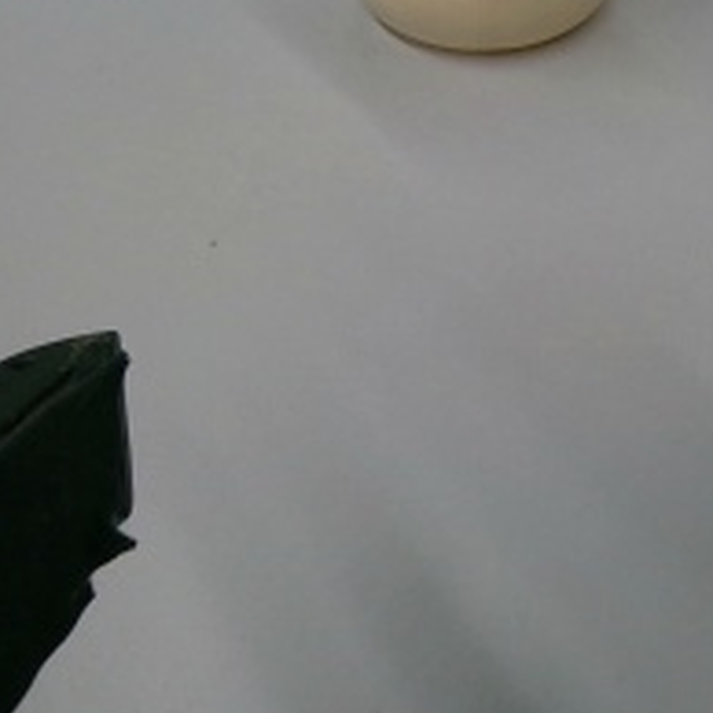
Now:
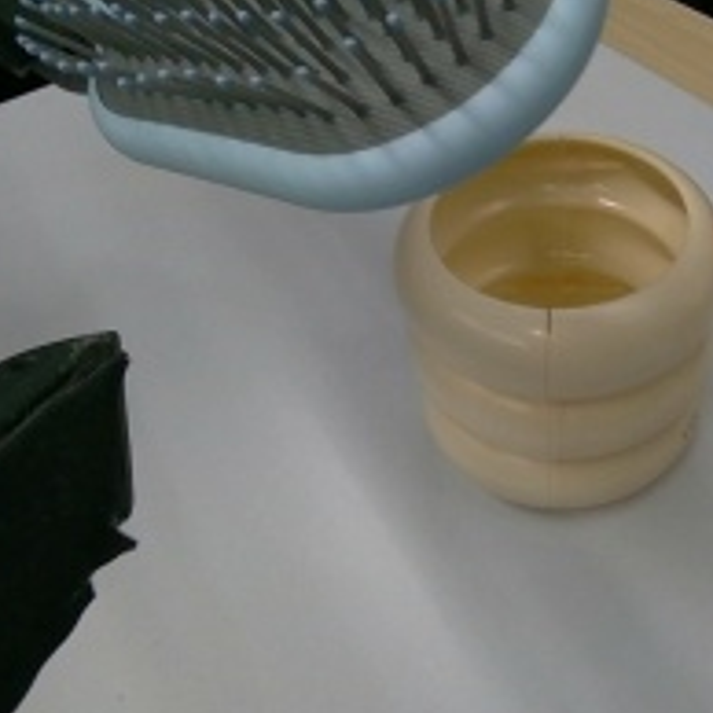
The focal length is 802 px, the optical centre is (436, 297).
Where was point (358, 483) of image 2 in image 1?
[290, 51]
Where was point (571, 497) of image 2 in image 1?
[500, 22]
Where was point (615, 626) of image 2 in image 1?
[543, 126]
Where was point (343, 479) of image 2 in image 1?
[275, 49]
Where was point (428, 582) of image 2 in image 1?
[364, 109]
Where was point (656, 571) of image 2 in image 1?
[578, 91]
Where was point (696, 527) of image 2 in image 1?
[614, 63]
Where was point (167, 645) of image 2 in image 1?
[103, 165]
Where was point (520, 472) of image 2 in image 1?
out of view
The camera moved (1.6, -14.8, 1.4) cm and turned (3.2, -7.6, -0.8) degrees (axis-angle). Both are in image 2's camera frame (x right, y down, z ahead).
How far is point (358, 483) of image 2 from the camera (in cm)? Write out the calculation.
In image 1: (290, 51)
Lens distortion: small
With the camera's turn undone = (290, 51) rotated by (-3.2, 7.6, 0.8) degrees = (402, 101)
Shift in y = 101 − 483 = -382 px
Pixels from centre = 101 − 297 = -196 px
Depth = (focal length × move down − pixels from centre × move ahead) / shift = (802 × (-14.8) − (-196) × 1.4) / (-382) = (-11869.6 − (-274.4)) / (-382) = -11595.2 / (-382) = 30.4 cm
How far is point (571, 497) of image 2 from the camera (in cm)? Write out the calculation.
In image 1: (500, 22)
Lens distortion: small
With the camera's turn undone = (500, 22) rotated by (-3.2, 7.6, 0.8) degrees = (610, 68)
Shift in y = 68 − 497 = -429 px
Pixels from centre = 68 − 297 = -229 px
Depth = (focal length × move down − pixels from centre × move ahead) / shift = (802 × (-14.8) − (-229) × 1.4) / (-429) = (-11869.6 − (-320.6)) / (-429) = -11549 / (-429) = 26.9 cm
